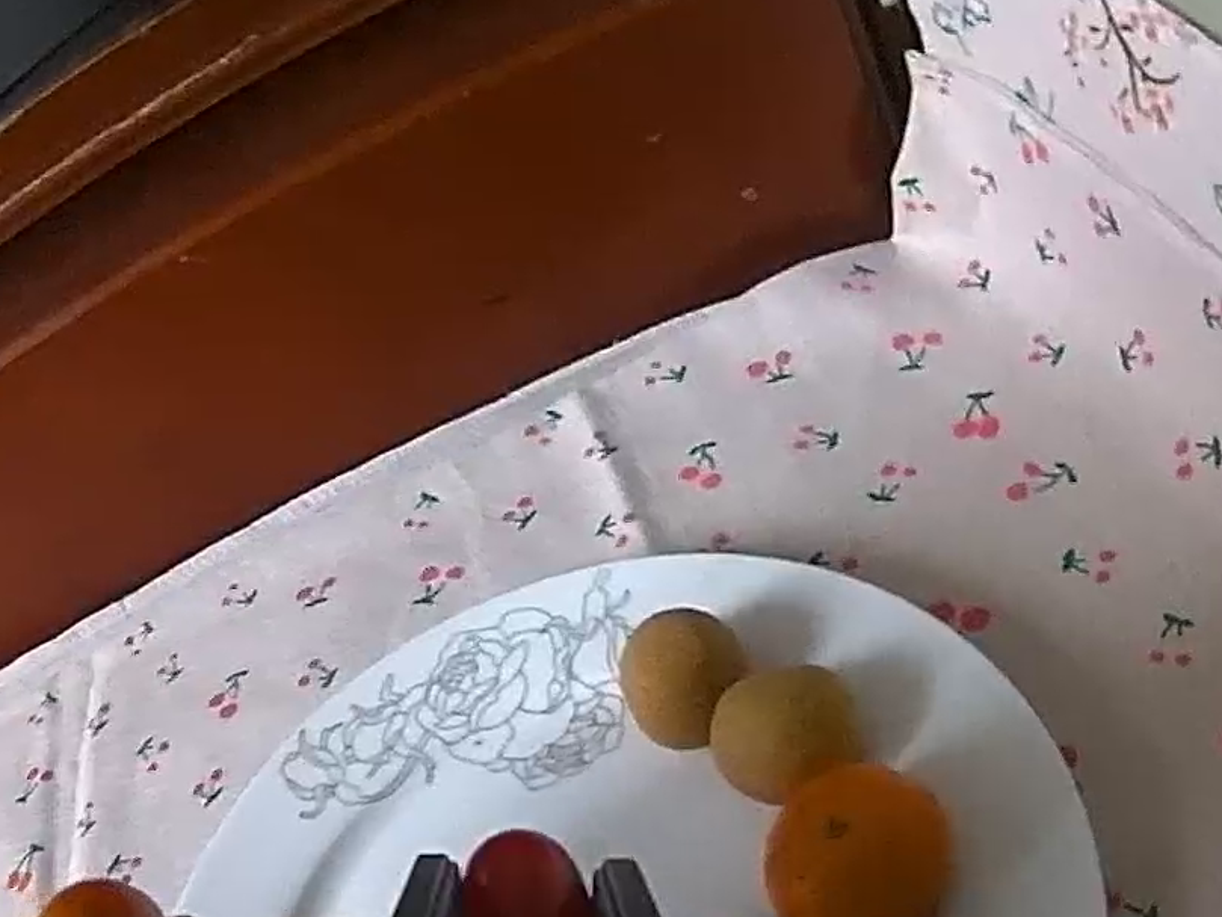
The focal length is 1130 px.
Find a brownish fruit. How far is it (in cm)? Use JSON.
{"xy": [781, 725], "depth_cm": 20.6}
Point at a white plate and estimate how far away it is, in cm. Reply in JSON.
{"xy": [488, 725], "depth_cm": 26.7}
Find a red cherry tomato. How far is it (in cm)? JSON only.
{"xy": [530, 916], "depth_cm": 13.3}
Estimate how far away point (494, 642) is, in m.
0.277
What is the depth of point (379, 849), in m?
0.260
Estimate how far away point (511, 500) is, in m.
0.331
